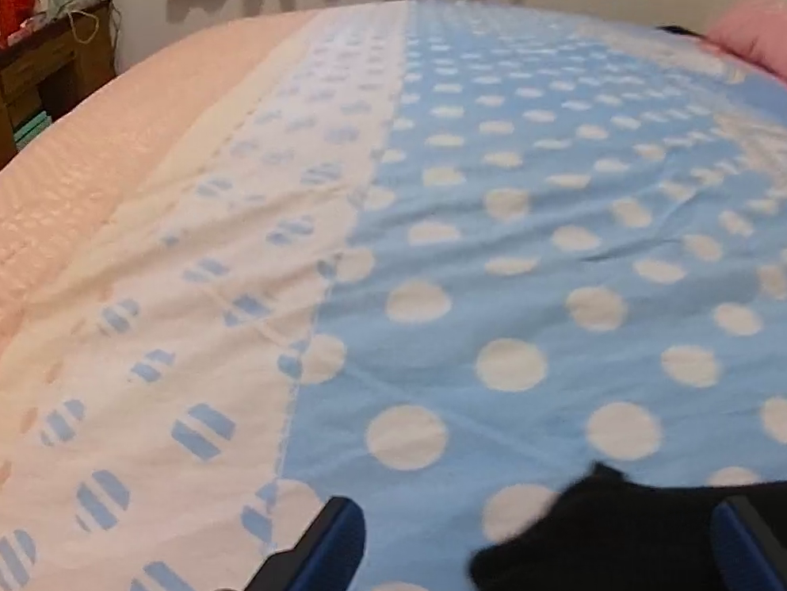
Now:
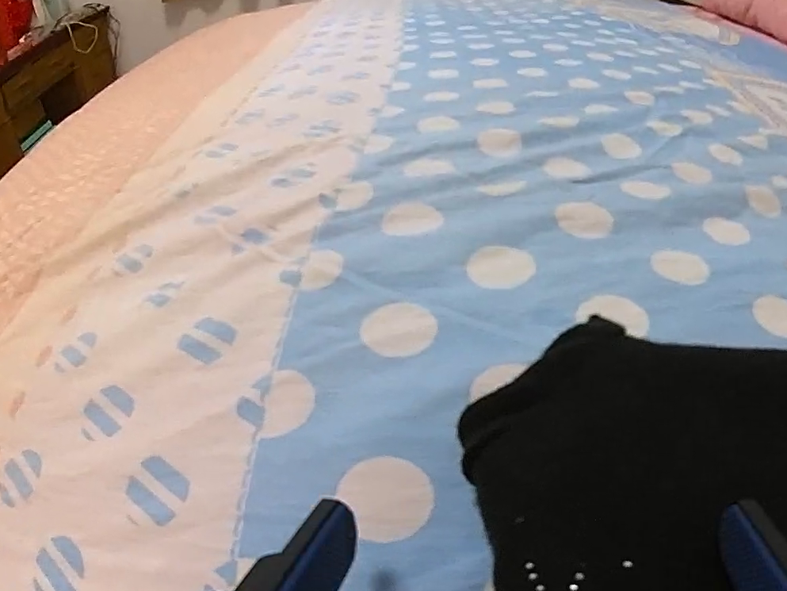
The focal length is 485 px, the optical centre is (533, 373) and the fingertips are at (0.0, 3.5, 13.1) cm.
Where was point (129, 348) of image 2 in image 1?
[120, 427]
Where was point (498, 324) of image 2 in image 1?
[511, 435]
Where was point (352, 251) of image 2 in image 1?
[355, 337]
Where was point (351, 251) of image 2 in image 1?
[354, 337]
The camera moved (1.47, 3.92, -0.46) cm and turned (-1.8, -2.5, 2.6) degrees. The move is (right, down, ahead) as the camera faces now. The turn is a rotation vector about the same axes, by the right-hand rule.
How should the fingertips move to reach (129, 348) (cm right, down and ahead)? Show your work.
Same point in image 1: (120, 427)
Lens distortion: too large to triangulate
Depth by eye ≈ 16.9 cm
Right of the camera ≈ -19.0 cm
Down from the camera ≈ -1.2 cm
From the fingertips = (right, down, depth) − fingertips = (-19.0, -1.2, 16.9) − (0.0, 3.5, 13.1) = (-19.0, -4.7, 3.8) cm
Between the fingers? no
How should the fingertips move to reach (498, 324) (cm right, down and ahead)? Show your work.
Same point in image 1: (511, 435)
Lens distortion: small
Corrected for the turn = (511, 435) rotated by (1.8, 2.5, -2.6) degrees = (535, 420)
Shift in y = 420 − 324 = 96 px
Pixels from centre = 420 − 373 = 47 px
Depth = (focal length × move down − pixels from centre × move ahead) / shift = (485 × 3.92 − 47 × (-0.46)) / 96 = (1901.2 − (-21.62)) / 96 = 1922.82 / 96 = 20.0 cm
Right of the camera = (x − centre x) × depth / focal length = (498 − 533) × 20.0 / 485 = -1.4 cm
Down from the camera = (y − centre y) × depth / focal length = (324 − 373) × 20.0 / 485 = -2.0 cm
From the fingertips = (right, down, depth) − fingertips = (-1.4, -2.0, 20.0) − (0.0, 3.5, 13.1) = (-1.4, -5.5, 6.9) cm
Between the fingers? no
